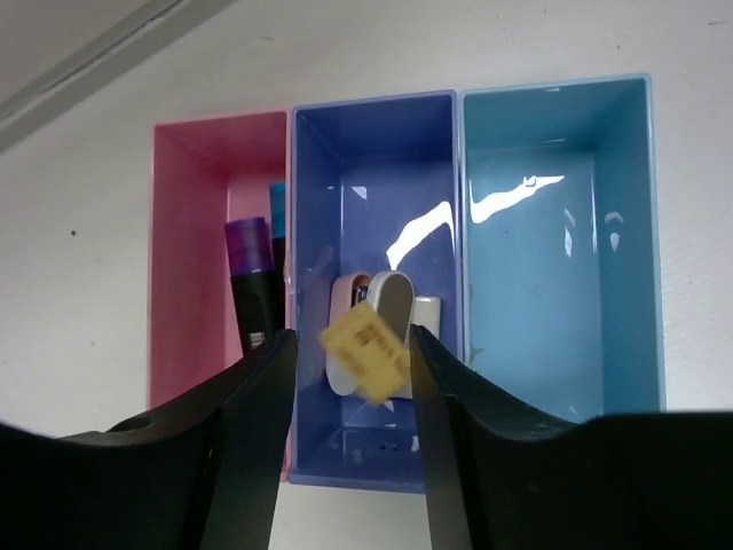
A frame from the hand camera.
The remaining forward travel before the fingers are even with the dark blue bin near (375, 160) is 14.0 centimetres.
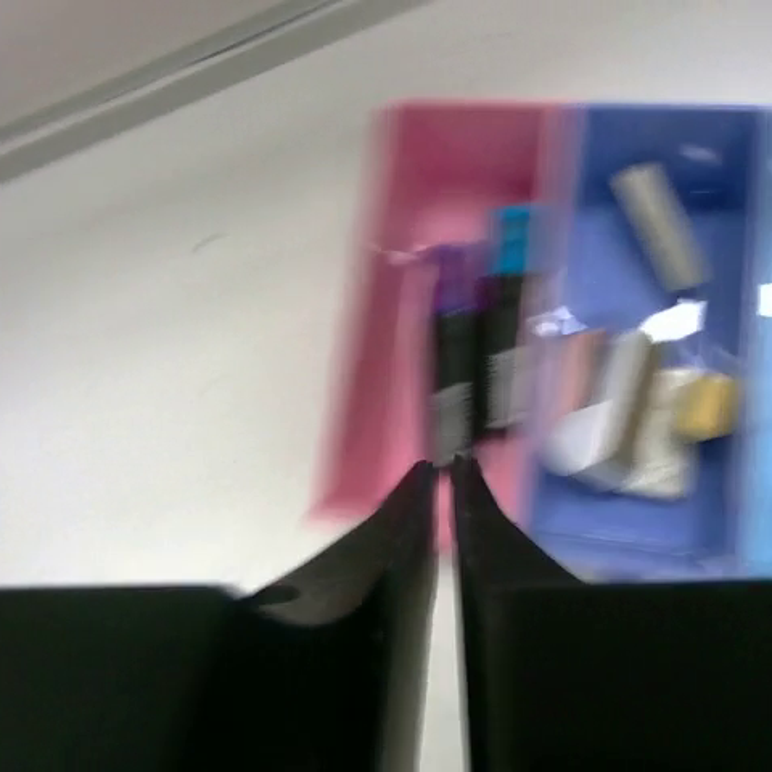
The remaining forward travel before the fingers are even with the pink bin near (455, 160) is 18.0 centimetres.
